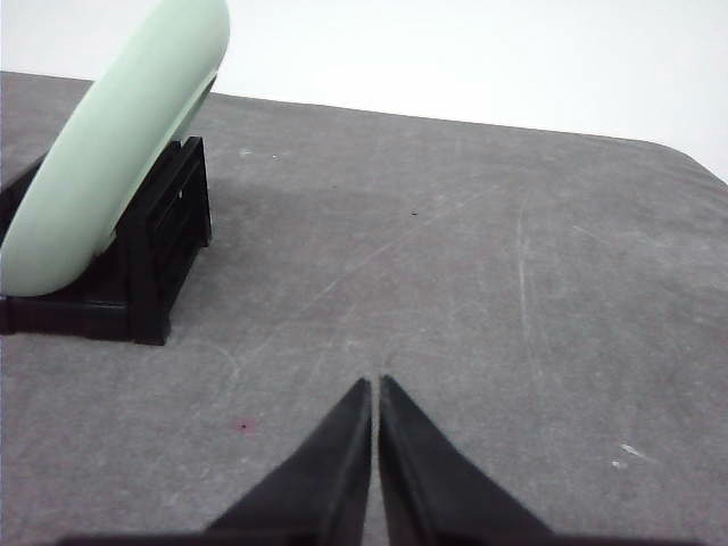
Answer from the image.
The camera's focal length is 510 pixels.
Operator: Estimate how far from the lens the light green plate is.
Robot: Approximately 209 millimetres.
